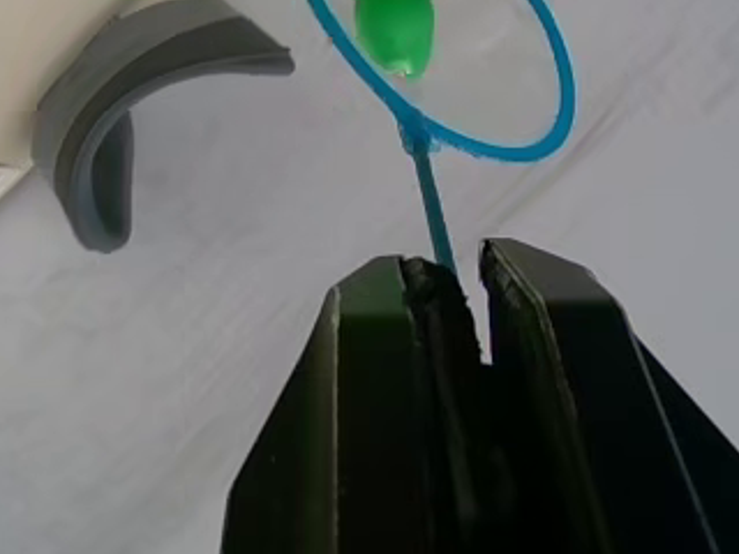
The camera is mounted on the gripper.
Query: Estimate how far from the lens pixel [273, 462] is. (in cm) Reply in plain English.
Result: The range from the camera to pixel [273, 462] is 6.8 centimetres.
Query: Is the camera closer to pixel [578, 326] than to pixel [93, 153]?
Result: Yes
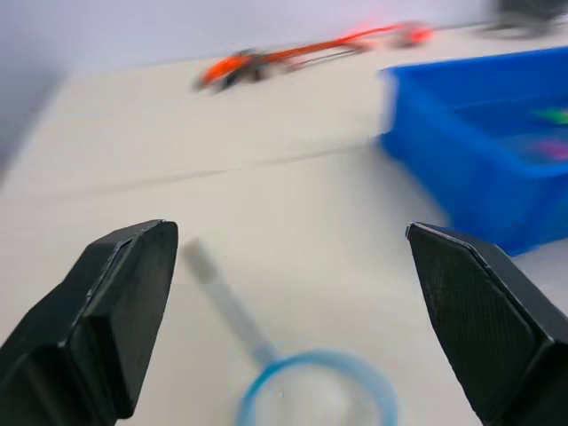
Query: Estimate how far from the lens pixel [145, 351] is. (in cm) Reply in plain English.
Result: The range from the camera to pixel [145, 351] is 7.5 centimetres.
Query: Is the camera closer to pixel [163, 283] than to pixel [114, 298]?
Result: No
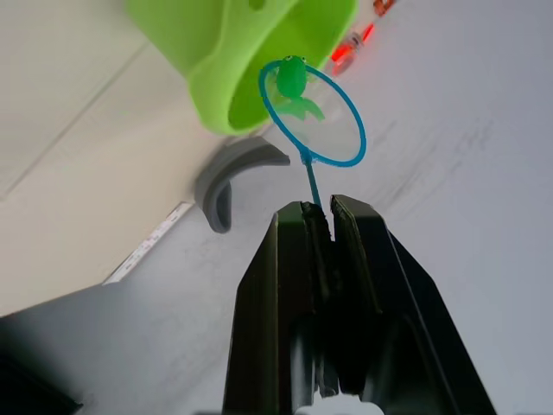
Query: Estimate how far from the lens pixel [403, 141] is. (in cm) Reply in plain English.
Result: The range from the camera to pixel [403, 141] is 57.4 centimetres.
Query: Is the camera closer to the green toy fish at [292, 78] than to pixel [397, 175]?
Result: Yes
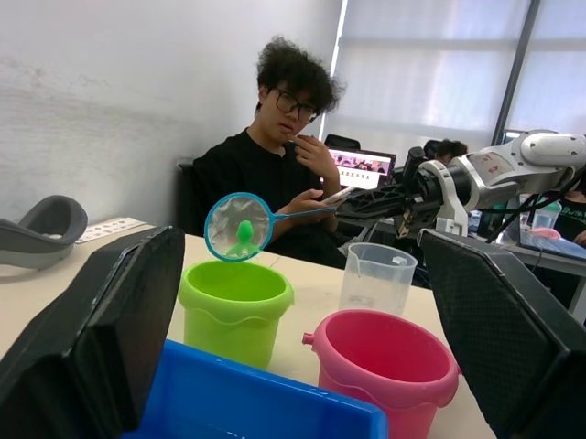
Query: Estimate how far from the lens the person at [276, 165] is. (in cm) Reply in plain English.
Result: The range from the camera to the person at [276, 165] is 94.2 centimetres.
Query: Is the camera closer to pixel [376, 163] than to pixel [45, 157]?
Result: No
